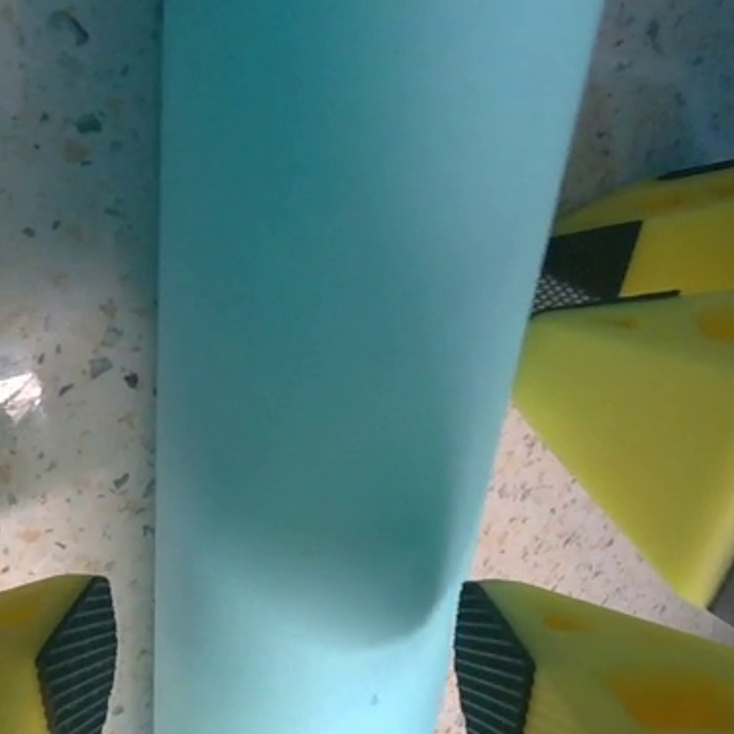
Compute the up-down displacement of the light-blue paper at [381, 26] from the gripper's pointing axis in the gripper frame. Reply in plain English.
Shift 6.5 cm up to line up.
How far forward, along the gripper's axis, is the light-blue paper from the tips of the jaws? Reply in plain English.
About 1.3 cm, forward only.
